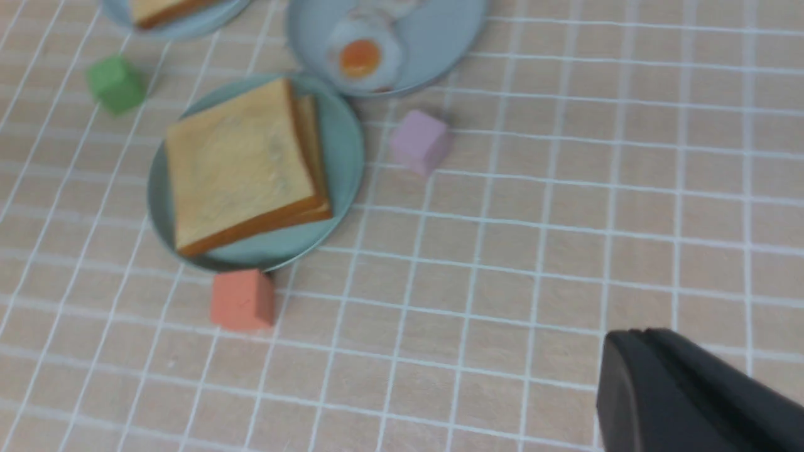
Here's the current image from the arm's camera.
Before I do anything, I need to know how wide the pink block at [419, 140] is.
Around 4.5 cm.
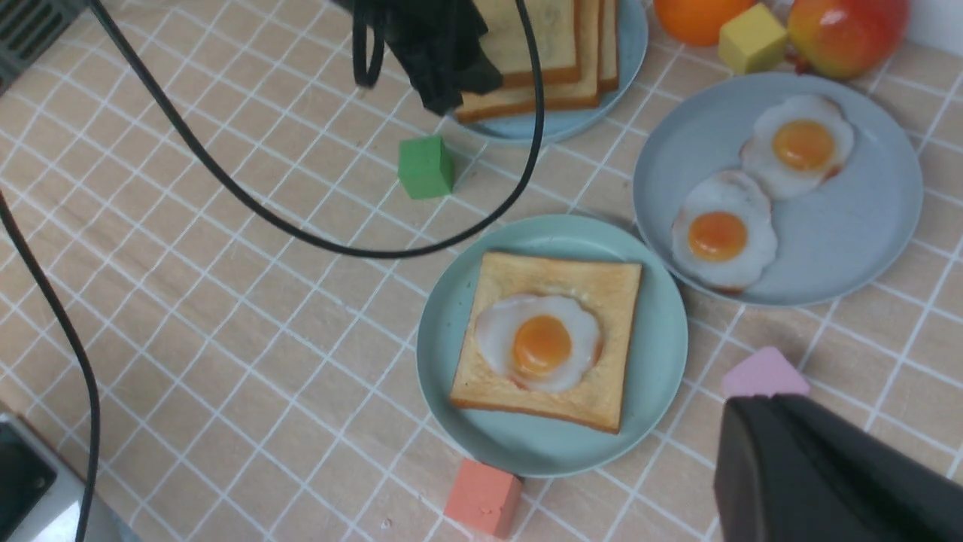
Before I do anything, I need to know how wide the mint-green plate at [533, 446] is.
Around 18.7 cm.
